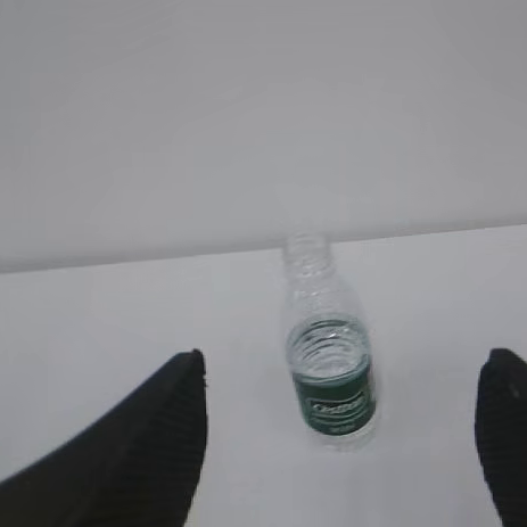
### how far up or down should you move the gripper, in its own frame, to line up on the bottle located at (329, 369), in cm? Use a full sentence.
The up/down offset of the bottle located at (329, 369) from the tool axis, in the gripper's frame, is 14.9 centimeters down.

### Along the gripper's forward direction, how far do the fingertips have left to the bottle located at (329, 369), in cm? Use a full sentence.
Along where the gripper points, the separation between its tips and the bottle located at (329, 369) is 20.3 centimeters.

